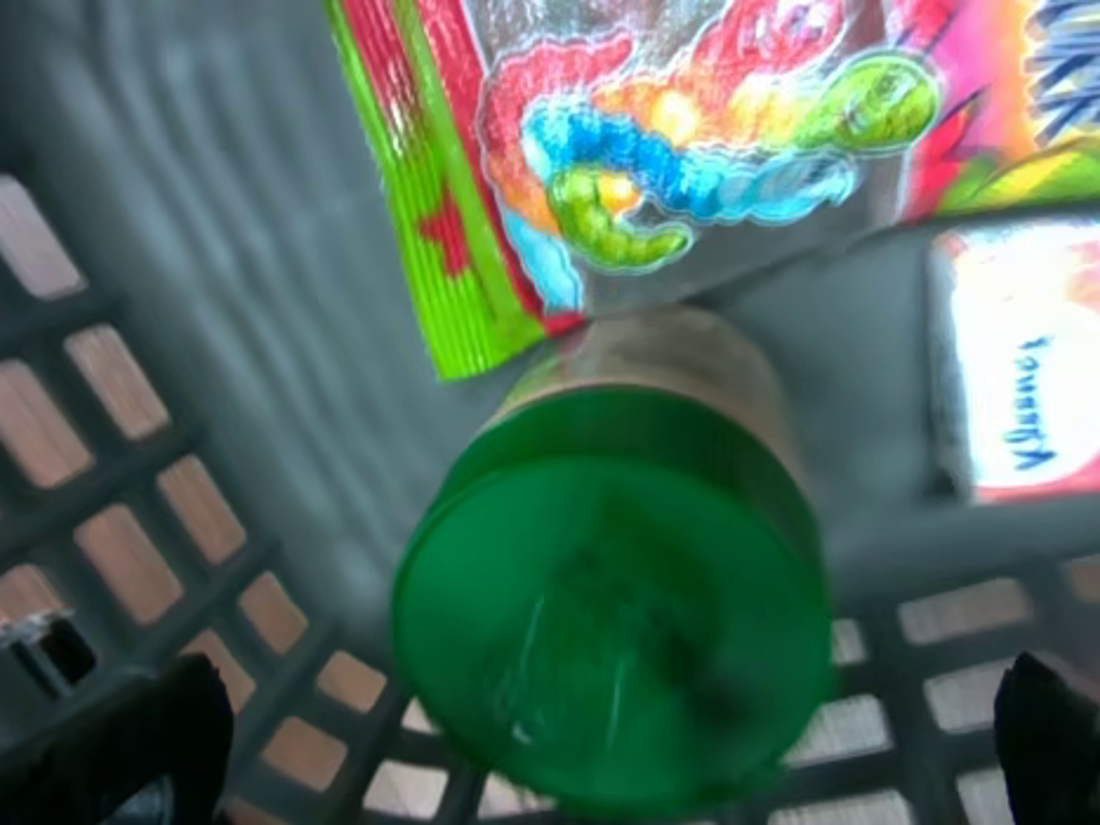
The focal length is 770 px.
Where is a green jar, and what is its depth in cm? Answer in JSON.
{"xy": [611, 597], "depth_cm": 10.6}
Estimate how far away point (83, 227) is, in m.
0.174
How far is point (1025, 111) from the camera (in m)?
0.122
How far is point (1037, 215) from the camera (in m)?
0.139
